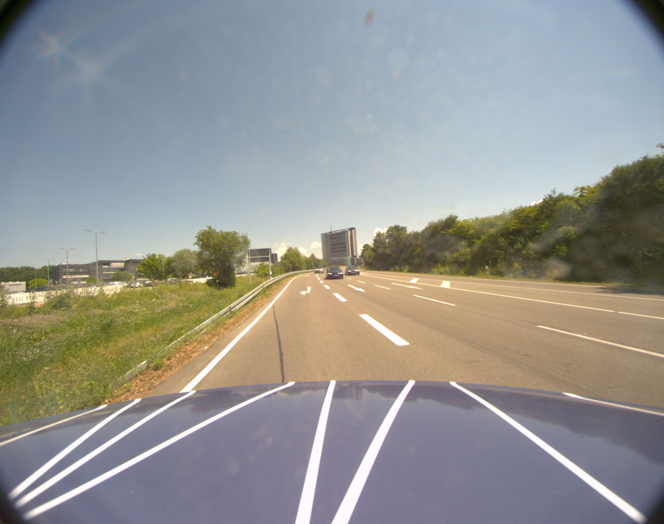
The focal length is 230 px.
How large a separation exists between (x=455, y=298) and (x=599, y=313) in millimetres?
4293

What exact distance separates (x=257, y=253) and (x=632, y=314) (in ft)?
73.7

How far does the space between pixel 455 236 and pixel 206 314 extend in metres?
33.1

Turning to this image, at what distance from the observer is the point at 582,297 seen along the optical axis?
9.77 meters

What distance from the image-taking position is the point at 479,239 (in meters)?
28.1

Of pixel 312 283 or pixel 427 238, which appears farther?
pixel 427 238

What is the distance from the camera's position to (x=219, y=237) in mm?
27715

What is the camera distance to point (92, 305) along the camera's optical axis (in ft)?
42.0

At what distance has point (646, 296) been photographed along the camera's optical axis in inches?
382

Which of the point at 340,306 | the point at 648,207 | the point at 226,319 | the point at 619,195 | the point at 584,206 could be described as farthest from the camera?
the point at 584,206

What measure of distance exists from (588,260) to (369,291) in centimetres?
1538

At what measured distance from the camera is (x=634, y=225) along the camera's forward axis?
14054mm

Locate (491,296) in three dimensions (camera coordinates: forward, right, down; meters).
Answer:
(10.84, 7.34, 1.49)

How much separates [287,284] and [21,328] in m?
15.4

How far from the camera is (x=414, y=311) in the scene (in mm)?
8095

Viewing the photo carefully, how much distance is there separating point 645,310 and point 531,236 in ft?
60.6

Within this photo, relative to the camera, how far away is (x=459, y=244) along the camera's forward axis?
31446 mm

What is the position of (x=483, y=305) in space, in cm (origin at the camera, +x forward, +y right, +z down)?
(881, 569, 155)

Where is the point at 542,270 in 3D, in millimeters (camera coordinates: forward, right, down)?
(18494, 16625, 460)

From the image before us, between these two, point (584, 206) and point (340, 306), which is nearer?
point (340, 306)

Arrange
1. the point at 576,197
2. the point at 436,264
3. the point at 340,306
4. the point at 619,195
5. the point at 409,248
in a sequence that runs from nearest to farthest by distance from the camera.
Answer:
1. the point at 340,306
2. the point at 619,195
3. the point at 576,197
4. the point at 436,264
5. the point at 409,248

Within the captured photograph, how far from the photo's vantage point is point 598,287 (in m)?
12.7

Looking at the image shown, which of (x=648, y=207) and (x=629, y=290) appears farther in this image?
(x=648, y=207)
